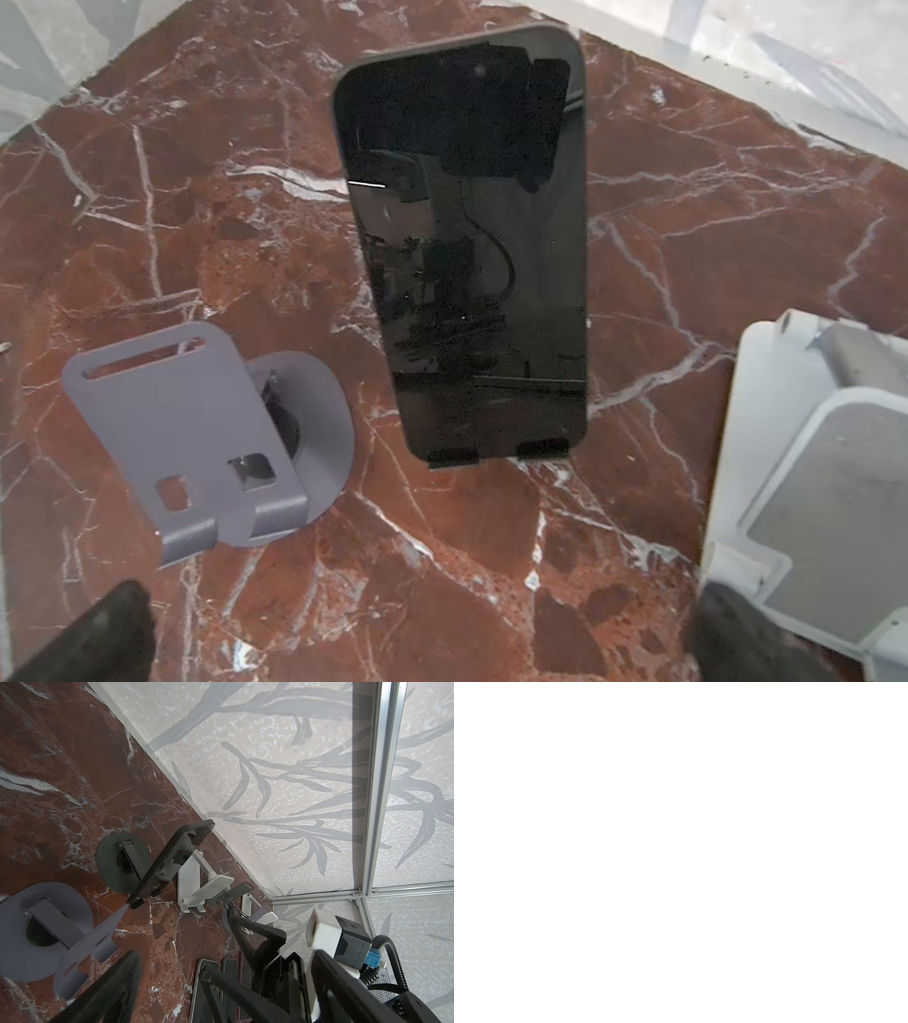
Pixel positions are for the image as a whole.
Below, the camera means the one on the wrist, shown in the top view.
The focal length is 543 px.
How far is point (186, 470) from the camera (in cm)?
20.0
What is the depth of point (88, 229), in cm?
34.3
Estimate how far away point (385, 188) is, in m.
0.164
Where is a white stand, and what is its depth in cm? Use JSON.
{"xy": [898, 521], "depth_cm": 14.9}
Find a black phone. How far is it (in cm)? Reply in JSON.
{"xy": [469, 254], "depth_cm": 17.4}
